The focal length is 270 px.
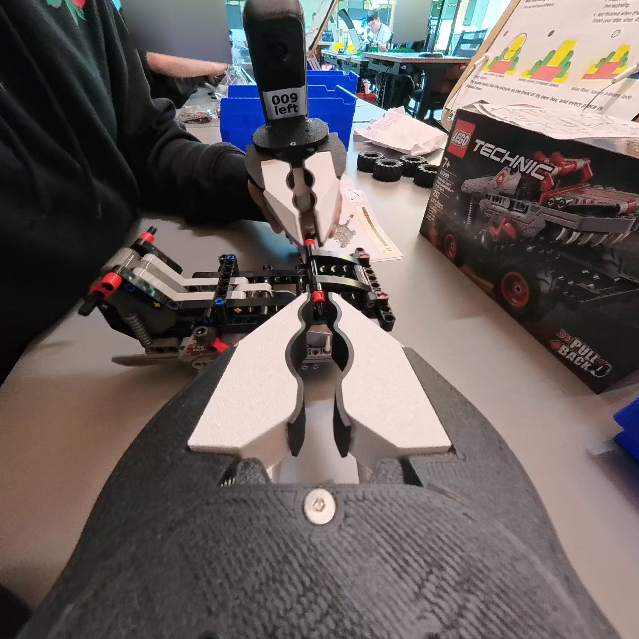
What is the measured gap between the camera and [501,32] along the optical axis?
1.308ft

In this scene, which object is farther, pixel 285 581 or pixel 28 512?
pixel 28 512

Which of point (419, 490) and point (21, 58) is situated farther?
point (21, 58)

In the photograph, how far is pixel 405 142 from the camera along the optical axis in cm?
58.5

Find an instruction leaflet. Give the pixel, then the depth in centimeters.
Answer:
[366, 225], 38.8 centimeters

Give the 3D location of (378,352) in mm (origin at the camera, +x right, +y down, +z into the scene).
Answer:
(20, 11, 92)

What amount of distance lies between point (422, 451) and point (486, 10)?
7015 millimetres

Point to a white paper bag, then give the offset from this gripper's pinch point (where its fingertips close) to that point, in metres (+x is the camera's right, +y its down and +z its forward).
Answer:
[404, 135], offset (0.190, -0.397, 0.446)

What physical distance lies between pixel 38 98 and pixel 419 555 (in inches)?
14.41

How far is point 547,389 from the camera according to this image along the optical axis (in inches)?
8.30

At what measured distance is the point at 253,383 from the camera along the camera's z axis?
8.0cm

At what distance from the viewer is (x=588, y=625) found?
0.131ft

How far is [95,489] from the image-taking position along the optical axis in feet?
0.522

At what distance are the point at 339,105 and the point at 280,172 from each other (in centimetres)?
46.3

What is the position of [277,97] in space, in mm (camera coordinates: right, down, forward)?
(-38, -203, 245)

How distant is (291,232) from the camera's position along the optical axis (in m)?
0.203

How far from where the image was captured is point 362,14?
13.281 ft

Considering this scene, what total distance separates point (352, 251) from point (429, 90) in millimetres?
3907

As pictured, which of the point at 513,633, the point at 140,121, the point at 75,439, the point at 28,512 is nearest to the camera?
the point at 513,633
